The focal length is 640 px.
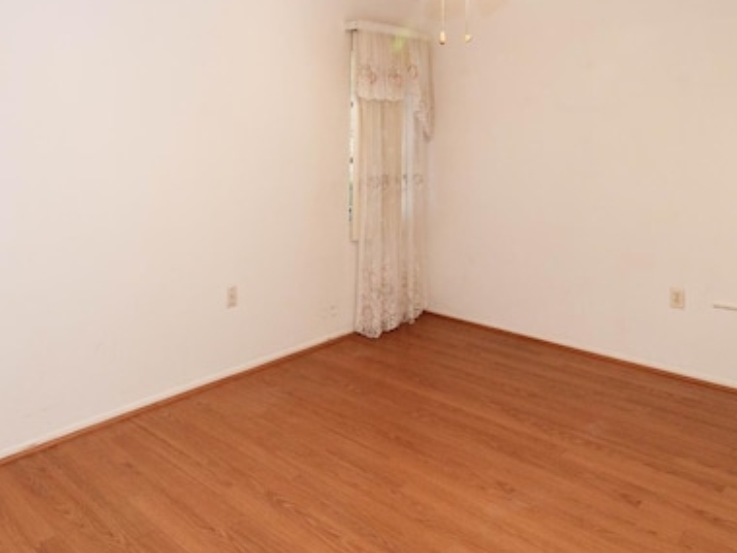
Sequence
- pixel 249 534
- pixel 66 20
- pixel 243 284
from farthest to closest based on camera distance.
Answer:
pixel 243 284 > pixel 66 20 > pixel 249 534

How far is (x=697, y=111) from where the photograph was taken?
389 centimetres

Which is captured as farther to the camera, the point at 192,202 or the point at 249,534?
the point at 192,202

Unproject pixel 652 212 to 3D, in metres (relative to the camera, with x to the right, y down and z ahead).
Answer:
(1.70, -0.38, 4.12)

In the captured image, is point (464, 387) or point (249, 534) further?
point (464, 387)

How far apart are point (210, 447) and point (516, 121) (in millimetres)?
3070

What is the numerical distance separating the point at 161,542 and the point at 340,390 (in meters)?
1.60

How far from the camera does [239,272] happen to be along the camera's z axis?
3753 millimetres

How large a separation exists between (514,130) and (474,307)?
4.32ft

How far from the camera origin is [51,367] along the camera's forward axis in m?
2.83

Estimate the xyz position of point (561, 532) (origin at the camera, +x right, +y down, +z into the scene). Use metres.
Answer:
(0.70, 0.94, 2.43)

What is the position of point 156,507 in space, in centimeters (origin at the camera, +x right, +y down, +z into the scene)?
(-83, 90, 241)

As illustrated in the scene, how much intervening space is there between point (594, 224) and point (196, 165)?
257 cm

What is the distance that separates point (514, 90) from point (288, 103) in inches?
64.8

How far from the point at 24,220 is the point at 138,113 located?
79cm

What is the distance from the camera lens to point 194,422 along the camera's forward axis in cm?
316

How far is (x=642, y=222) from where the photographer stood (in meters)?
4.17

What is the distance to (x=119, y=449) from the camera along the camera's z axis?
284cm

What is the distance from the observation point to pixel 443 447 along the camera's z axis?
3059 mm

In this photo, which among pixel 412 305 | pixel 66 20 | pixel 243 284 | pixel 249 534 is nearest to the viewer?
pixel 249 534

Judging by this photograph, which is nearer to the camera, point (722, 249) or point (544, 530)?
point (544, 530)

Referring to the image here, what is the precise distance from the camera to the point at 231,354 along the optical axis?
12.3 ft

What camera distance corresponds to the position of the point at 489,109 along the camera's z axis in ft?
15.5
